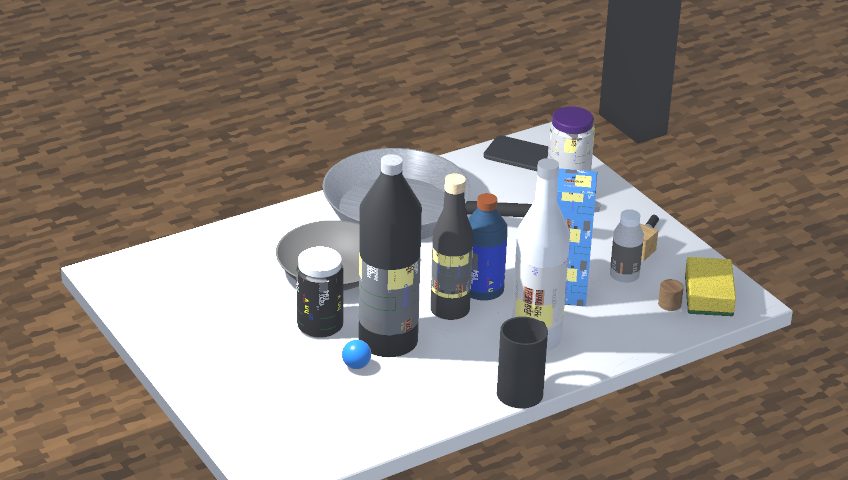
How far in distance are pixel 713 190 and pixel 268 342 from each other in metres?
1.81

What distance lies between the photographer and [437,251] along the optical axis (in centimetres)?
290.5

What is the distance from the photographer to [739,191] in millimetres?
4456

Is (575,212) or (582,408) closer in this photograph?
(575,212)

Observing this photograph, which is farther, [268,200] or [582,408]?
[268,200]

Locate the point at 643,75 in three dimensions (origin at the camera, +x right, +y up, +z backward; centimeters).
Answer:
(50.3, 37.7, -451.6)

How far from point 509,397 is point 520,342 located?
0.08 meters

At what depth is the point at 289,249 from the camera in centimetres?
306.0

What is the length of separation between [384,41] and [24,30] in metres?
0.92

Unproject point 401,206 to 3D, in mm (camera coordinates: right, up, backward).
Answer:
(-31, 47, -2752)

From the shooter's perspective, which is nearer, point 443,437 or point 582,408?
point 443,437

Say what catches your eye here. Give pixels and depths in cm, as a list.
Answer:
- jar [320,292]: 286.3 cm

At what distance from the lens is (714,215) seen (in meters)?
4.37

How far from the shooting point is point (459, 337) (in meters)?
2.92

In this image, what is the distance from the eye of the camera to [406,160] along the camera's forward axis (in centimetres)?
328.3

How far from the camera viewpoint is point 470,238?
114.04 inches

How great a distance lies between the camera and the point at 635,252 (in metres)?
3.03

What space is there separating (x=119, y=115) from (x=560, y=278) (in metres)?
2.08
